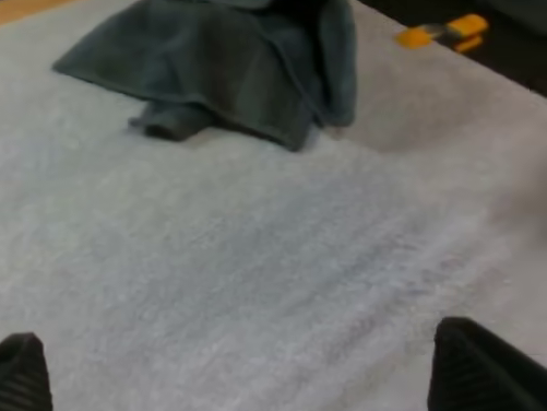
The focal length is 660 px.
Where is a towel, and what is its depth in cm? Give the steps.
Position in the image: (230, 45)
Edges: (89, 32), (355, 55)
Size in pixels = √((355 - 89)² + (55 - 32)²) = 267 px
Actual size ≈ 26.3 cm
Depth = focal length · actual size / size in pixels = 660 · 26.3 / 267 = 65.0 cm
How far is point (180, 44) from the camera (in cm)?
61.8
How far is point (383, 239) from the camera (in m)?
0.51
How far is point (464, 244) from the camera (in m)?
0.52
